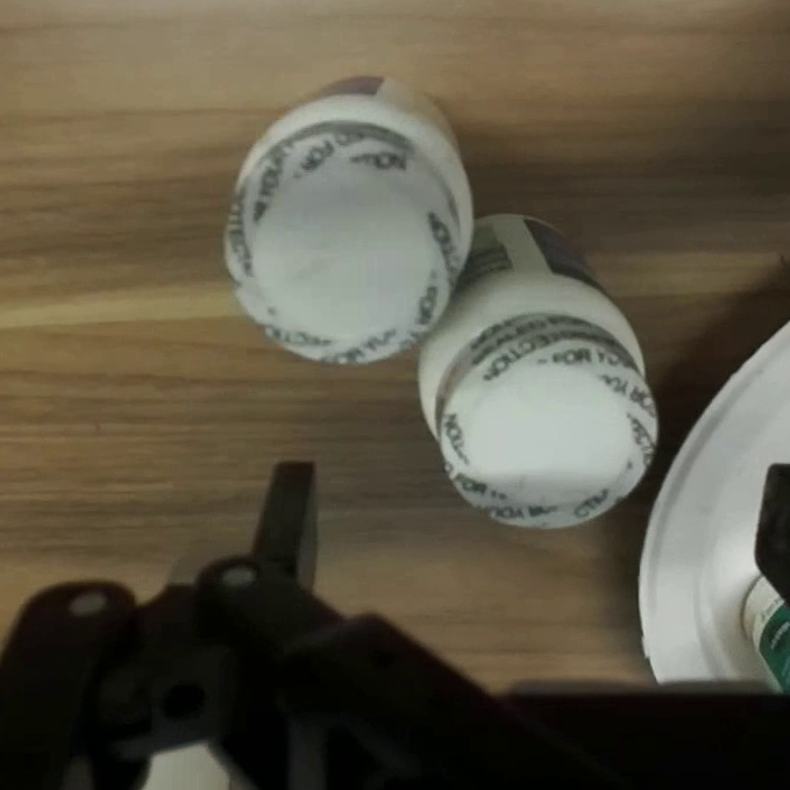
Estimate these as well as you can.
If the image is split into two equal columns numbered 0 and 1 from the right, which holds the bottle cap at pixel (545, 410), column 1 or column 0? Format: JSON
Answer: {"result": "column 0"}
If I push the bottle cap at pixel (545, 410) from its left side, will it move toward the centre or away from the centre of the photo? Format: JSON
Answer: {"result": "away from the centre"}
